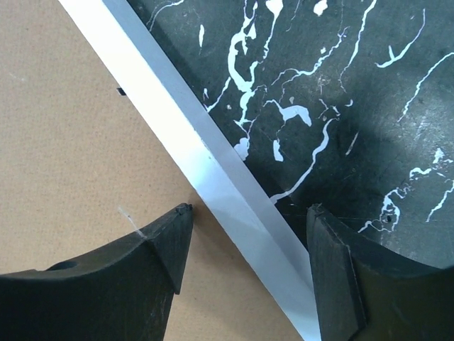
**Question:** To center the gripper on the white frame bar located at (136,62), go left or right?
**Answer:** Left

**Question:** Along the tool's pointing axis, how far past the tip is the white frame bar, in cm?
**Answer:** Around 4.6 cm

